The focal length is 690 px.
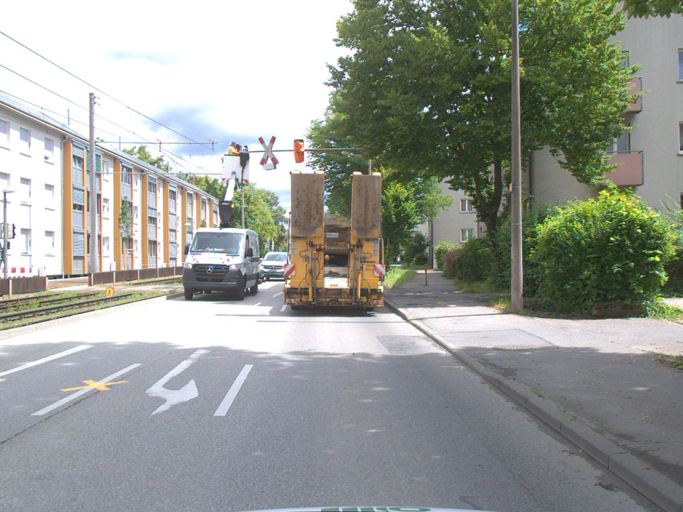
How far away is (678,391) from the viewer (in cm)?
710

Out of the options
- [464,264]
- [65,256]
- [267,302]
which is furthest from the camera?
[65,256]

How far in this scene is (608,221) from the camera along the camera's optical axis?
51.0 feet

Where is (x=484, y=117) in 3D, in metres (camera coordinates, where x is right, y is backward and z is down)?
(5.17, -24.95, -4.80)

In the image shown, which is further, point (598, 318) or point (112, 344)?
point (598, 318)

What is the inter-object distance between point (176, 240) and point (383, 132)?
148ft

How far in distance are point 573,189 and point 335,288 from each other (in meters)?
13.5

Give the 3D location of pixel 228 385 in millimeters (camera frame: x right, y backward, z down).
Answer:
(-1345, -8175, 1466)

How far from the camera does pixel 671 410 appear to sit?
626cm

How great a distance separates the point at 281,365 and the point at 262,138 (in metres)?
22.6

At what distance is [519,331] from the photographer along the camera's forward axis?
13.0m

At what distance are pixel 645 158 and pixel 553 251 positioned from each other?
1213 centimetres

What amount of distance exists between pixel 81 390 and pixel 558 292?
11.7 metres

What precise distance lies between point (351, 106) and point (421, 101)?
3.27 meters

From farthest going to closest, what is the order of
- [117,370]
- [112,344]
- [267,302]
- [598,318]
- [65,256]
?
[65,256]
[267,302]
[598,318]
[112,344]
[117,370]

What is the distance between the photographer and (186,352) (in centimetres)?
1081

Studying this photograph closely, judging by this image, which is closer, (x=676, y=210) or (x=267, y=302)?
(x=267, y=302)

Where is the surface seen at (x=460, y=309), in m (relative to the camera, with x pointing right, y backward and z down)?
(3.02, -17.47, 1.30)

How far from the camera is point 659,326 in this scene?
1331 cm

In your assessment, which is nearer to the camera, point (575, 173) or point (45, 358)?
point (45, 358)

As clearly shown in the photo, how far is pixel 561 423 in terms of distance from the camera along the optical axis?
20.4 feet

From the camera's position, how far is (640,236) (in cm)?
1532

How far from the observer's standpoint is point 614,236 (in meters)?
15.4
